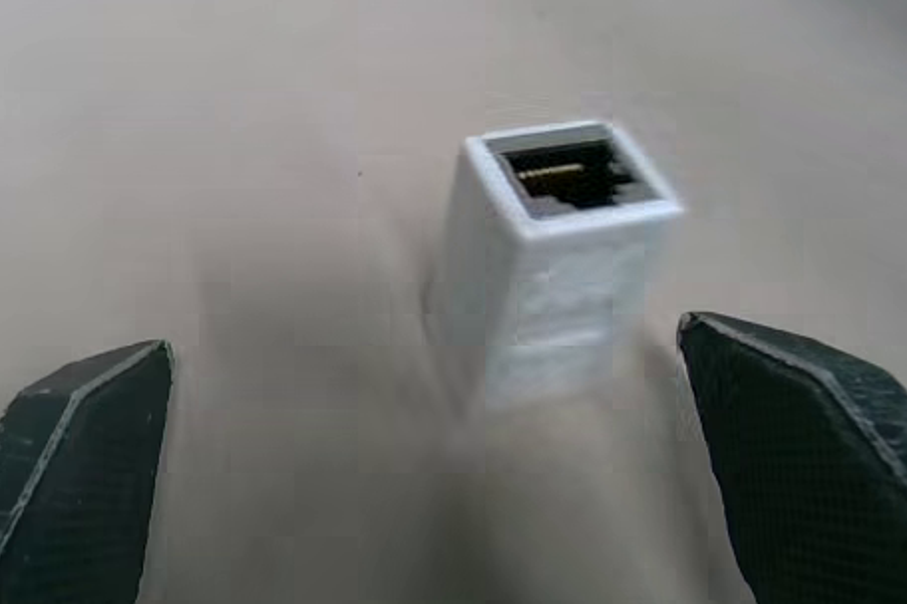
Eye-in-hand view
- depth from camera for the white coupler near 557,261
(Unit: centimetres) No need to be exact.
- 9 centimetres
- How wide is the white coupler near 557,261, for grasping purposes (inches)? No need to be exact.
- 1 inch
